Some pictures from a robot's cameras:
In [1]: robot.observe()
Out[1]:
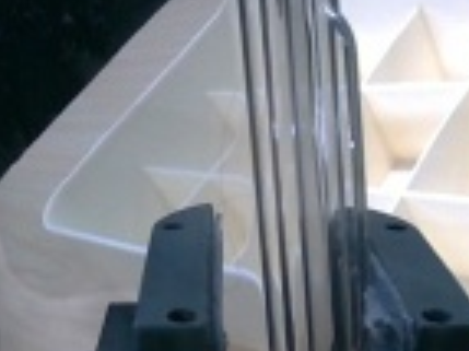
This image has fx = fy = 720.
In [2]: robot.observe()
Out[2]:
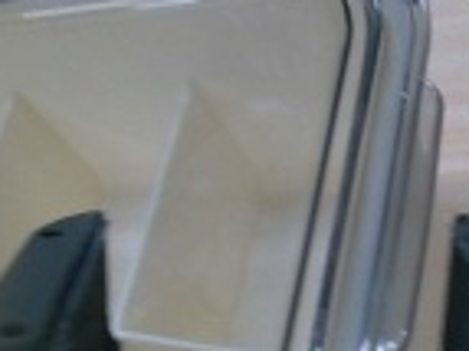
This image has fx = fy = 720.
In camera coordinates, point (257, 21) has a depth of 6 inches.
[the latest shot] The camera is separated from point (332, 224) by 4 inches.
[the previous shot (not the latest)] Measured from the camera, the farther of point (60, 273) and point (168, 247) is point (60, 273).
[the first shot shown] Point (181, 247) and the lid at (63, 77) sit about 4 inches from each other.
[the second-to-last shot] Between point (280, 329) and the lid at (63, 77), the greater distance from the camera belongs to the lid at (63, 77).
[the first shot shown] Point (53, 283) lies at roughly 8 inches from the camera.
